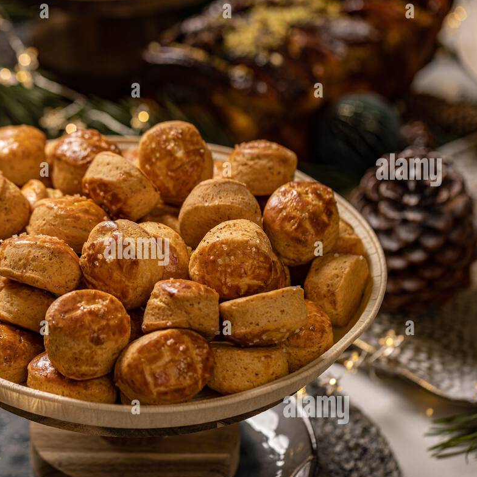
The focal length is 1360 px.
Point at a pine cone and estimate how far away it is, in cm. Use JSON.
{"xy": [421, 233], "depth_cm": 89.7}
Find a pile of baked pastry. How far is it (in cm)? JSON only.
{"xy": [128, 296], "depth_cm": 68.8}
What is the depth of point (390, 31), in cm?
111.3
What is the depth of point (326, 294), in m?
0.714
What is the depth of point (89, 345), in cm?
66.2
